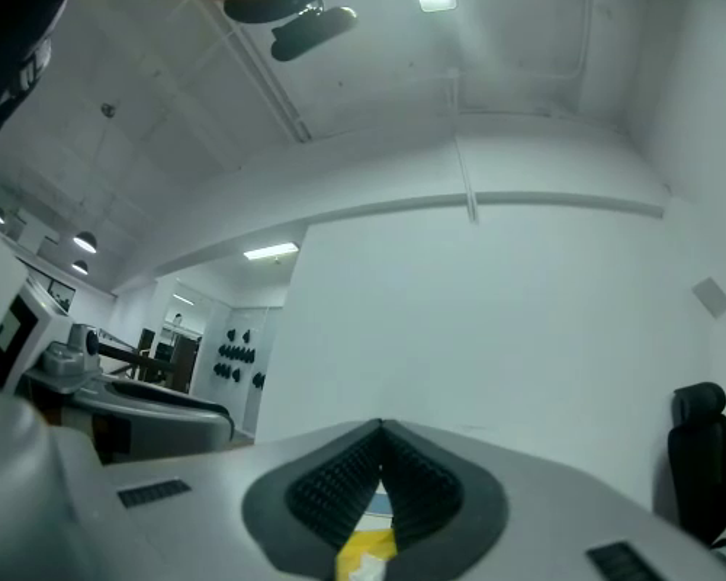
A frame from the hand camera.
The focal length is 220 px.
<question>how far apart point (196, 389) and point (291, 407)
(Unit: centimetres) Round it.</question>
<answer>The Euclidean distance from point (196, 389) to point (291, 407) measures 402 cm.</answer>
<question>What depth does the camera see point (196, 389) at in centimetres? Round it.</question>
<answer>The range from the camera to point (196, 389) is 343 cm.</answer>
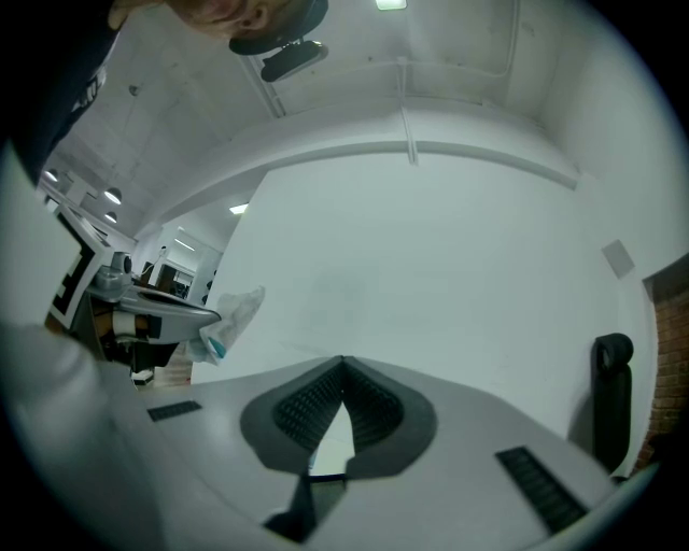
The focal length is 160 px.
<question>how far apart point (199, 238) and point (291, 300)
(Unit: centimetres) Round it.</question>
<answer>The Euclidean distance from point (199, 238) to point (291, 300) measures 434 cm.</answer>
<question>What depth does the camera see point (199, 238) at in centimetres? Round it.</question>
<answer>The range from the camera to point (199, 238) is 314 cm.</answer>
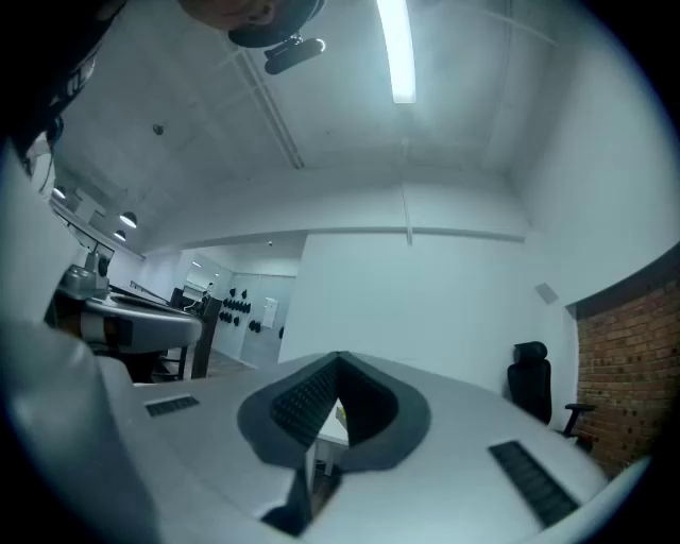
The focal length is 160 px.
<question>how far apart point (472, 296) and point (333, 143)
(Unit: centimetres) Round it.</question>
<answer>The Euclidean distance from point (472, 296) to point (333, 143) measures 240 cm.</answer>
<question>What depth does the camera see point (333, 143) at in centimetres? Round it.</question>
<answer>The range from the camera to point (333, 143) is 185 cm.</answer>
